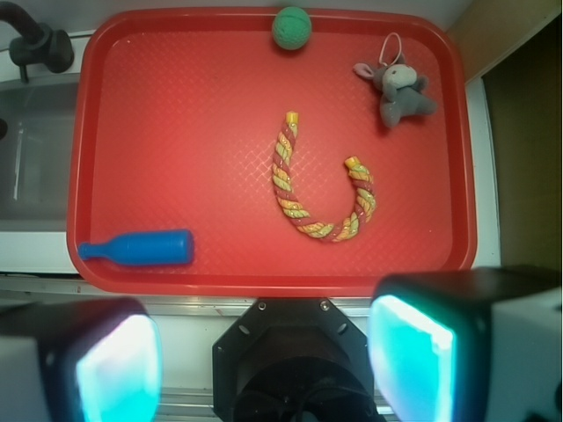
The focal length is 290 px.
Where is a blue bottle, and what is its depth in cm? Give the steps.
Position in the image: (171, 246)
Opposite edges: (135, 232), (136, 265)
Size in pixels = √((136 − 135)² + (265 − 232)²) = 33 px
Actual size ≈ 3.1 cm
Distance from the camera = focal length × actual size / size in pixels = 290 × 3.1 / 33 = 27.2 cm
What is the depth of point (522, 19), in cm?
20.7
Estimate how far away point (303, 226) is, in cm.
28.4
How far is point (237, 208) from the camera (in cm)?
29.0
